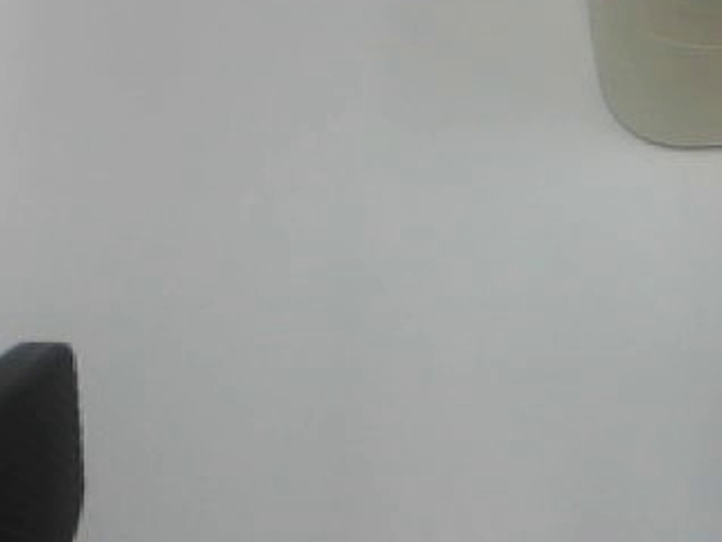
* **lens-to-bare white table near <166, 78> distance:** 0.503 metres
* **pixel <187, 257> observed depth:** 0.452 metres
* **pixel <223, 293> distance from viewpoint:** 0.442 metres
* **distance from camera to pixel <559, 100>:** 0.486 metres
* **Euclidean the bare white table near <166, 78>–pixel <291, 175>:** 0.080 metres
* **lens-to-pixel <541, 119> distance:** 0.480 metres
* **lens-to-pixel <291, 175> distance:** 0.471 metres
